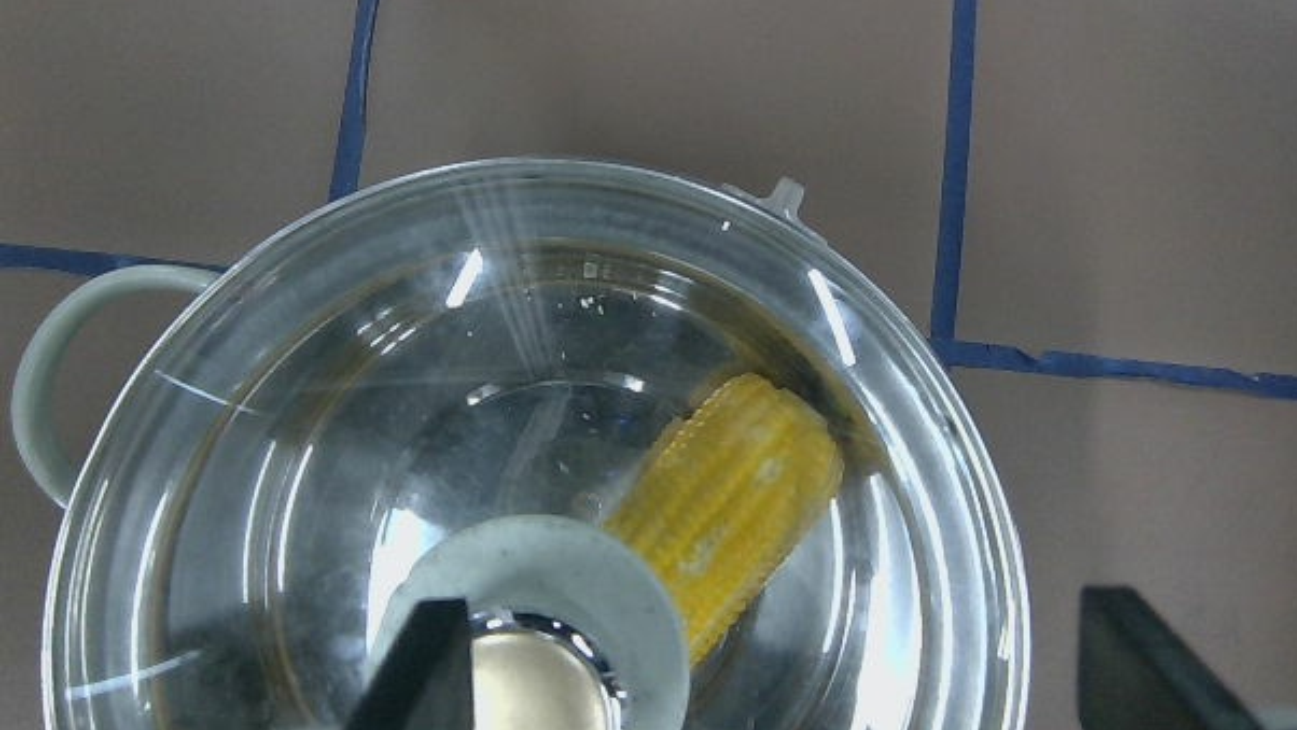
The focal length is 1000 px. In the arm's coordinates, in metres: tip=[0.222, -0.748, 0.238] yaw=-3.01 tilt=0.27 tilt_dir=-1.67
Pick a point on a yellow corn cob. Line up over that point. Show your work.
Yellow corn cob: at (729, 489)
Spot straight below the gripper: (709, 520)
Gap right in the picture ≈ 0.006 m
Gap up in the picture ≈ 0.009 m
Picture right, in the arm's axes = (cos(yaw), sin(yaw)) = (cos(-3.01), sin(-3.01)) = (-0.991, -0.131)
Picture up, in the arm's axes = (-sin(yaw), cos(yaw)) = (0.131, -0.991)
Move = gap right × picture right + gap up × picture up = 0.006 × (-0.991, -0.131) + 0.009 × (0.131, -0.991) = (-0.005, -0.010) m
Goal = tip + move = (0.222, -0.748) + (-0.005, -0.010) = (0.217, -0.758) m
Length of the move = √((-0.005)² + (-0.010)²) = 0.011 m
Lined up before the move (within 0.02 m)? 0.011 < 0.02, so yes
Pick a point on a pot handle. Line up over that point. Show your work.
Pot handle: at (50, 466)
Spot straight below the gripper: (709, 520)
Gap right in the picture ≈ -0.175 m
Gap up in the picture ≈ 0.022 m
Picture right, in the arm's axes = (cos(yaw), sin(yaw)) = (cos(-3.01), sin(-3.01)) = (-0.991, -0.131)
Picture up, in the arm's axes = (-sin(yaw), cos(yaw)) = (0.131, -0.991)
Move = gap right × picture right + gap up × picture up = -0.175 × (-0.991, -0.131) + 0.022 × (0.131, -0.991) = (0.176, 0.001) m
Goal = tip + move = (0.222, -0.748) + (0.176, 0.001) = (0.398, -0.747) m
Length of the move = √(0.176² + 0.001²) = 0.176 m
Lined up before the move (within 0.02 m)? 0.176 ≥ 0.02, so no
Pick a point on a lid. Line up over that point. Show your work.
Lid: at (470, 343)
Spot straight below the gripper: (709, 520)
Gap right in the picture ≈ -0.077 m
Gap up in the picture ≈ 0.057 m
Picture right, in the arm's axes = (cos(yaw), sin(yaw)) = (cos(-3.01), sin(-3.01)) = (-0.991, -0.131)
Picture up, in the arm's axes = (-sin(yaw), cos(yaw)) = (0.131, -0.991)
Move = gap right × picture right + gap up × picture up = -0.077 × (-0.991, -0.131) + 0.057 × (0.131, -0.991) = (0.084, -0.046) m
Goal = tip + move = (0.222, -0.748) + (0.084, -0.046) = (0.306, -0.794) m
Length of the move = √(0.084² + (-0.046)²) = 0.096 m
Lined up before the move (within 0.02 m)? 0.096 ≥ 0.02, so no
